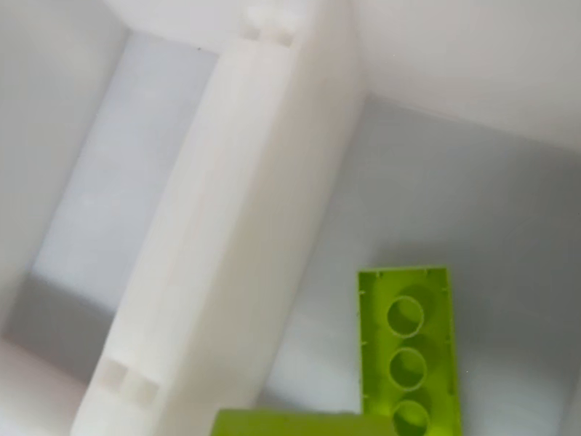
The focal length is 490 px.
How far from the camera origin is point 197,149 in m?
0.124

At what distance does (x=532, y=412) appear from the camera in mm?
157

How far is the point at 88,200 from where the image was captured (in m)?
0.222

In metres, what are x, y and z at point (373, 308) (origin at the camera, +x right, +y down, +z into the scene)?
(0.028, 0.029, 0.163)

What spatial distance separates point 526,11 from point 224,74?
76mm

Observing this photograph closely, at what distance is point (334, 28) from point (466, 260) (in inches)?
3.49

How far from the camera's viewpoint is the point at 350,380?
17.3 centimetres

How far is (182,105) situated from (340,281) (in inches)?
4.04

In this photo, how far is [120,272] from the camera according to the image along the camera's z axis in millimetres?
210

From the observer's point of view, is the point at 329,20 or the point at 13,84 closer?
the point at 329,20

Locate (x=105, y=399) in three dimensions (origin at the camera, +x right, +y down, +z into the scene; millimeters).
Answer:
(-43, 40, 114)

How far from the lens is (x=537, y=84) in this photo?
144 millimetres

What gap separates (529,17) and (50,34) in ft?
0.570

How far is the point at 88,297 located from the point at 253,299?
103 millimetres

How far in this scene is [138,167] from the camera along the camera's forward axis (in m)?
0.219

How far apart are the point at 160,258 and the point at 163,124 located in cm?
11.4

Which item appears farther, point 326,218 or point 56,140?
point 56,140

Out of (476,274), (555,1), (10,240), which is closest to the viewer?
(555,1)

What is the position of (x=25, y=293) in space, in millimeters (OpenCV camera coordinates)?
(-118, 32, 219)

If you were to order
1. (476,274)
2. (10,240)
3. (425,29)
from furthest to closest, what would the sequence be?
(10,240) → (476,274) → (425,29)

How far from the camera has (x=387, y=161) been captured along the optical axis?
18.8cm

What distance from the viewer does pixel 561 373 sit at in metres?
0.157

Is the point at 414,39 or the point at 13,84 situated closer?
the point at 414,39
